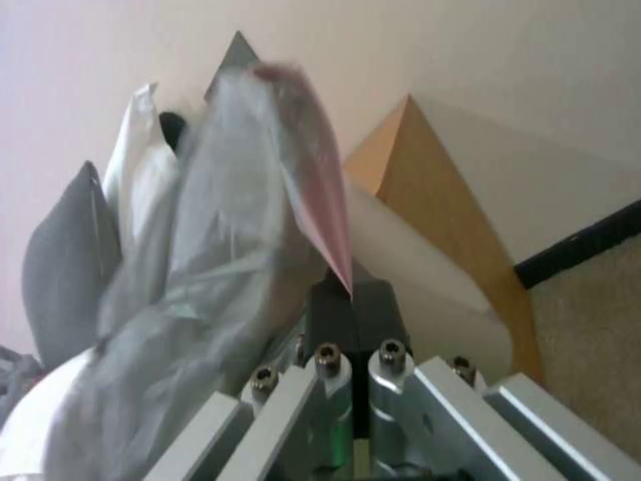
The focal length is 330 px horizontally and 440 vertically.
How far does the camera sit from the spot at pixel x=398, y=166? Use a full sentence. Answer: Seen from the camera, the spot at pixel x=398, y=166 lies at a depth of 47.8 cm.
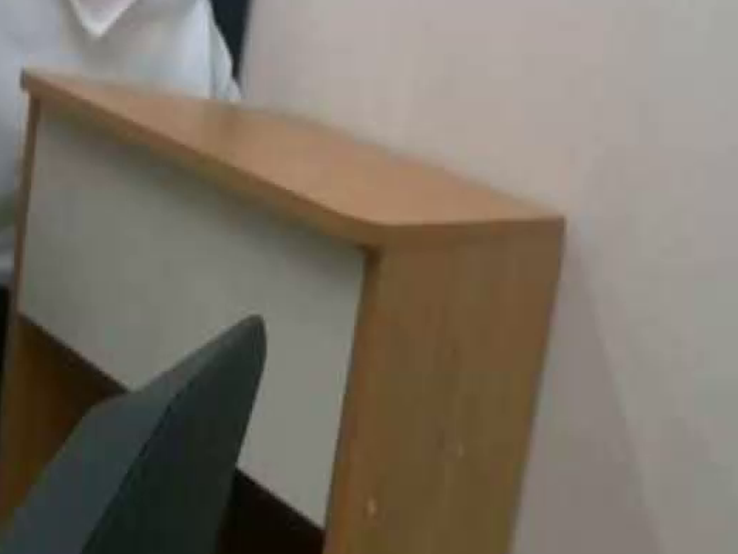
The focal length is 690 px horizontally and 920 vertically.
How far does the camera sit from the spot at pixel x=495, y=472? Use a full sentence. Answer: Seen from the camera, the spot at pixel x=495, y=472 lies at a depth of 67.4 cm.
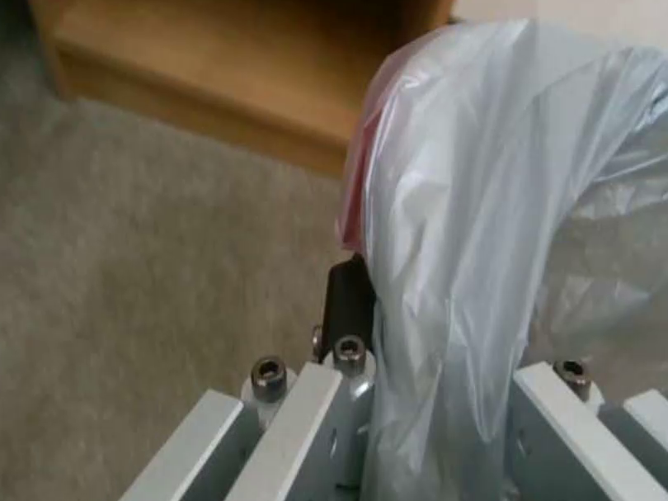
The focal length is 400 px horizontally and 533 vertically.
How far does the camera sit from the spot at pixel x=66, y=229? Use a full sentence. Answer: Seen from the camera, the spot at pixel x=66, y=229 lies at a depth of 42.3 cm.
